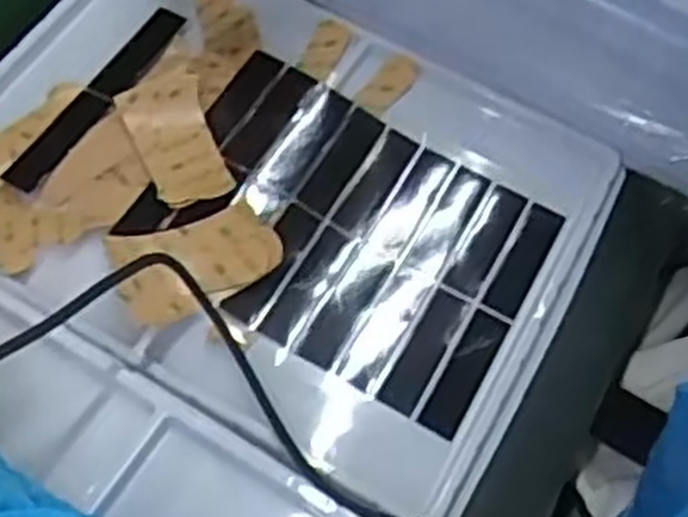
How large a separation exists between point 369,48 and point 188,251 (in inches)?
6.42

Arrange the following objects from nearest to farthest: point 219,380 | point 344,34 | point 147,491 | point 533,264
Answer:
1. point 147,491
2. point 219,380
3. point 533,264
4. point 344,34

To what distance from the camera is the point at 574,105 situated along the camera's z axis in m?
0.521

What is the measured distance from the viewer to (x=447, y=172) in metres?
0.520

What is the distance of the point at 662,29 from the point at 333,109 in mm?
176

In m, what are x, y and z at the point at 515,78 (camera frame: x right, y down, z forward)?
(0.095, -0.100, 0.528)

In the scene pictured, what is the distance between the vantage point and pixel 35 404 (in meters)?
0.426

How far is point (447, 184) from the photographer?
515mm

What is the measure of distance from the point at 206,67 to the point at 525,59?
175 mm

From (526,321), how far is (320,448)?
124 mm

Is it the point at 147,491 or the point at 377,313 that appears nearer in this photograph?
the point at 147,491

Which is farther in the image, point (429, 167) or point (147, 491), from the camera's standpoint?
point (429, 167)

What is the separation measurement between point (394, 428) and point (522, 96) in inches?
8.11

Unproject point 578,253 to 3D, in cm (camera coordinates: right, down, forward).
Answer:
(12.2, -0.3, 49.8)

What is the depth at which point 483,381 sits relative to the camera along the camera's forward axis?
46.5 centimetres

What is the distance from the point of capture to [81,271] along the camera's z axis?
18.52 inches

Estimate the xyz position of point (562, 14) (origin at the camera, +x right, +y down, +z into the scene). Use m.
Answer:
(0.110, -0.122, 0.477)

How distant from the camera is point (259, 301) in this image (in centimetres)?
46.8

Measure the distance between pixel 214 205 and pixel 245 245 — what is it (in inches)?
1.05

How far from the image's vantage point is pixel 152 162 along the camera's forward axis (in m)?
0.494

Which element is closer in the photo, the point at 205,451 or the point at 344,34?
the point at 205,451

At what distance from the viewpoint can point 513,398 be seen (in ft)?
1.516

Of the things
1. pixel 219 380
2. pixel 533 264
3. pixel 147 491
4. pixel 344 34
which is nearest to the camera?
pixel 147 491
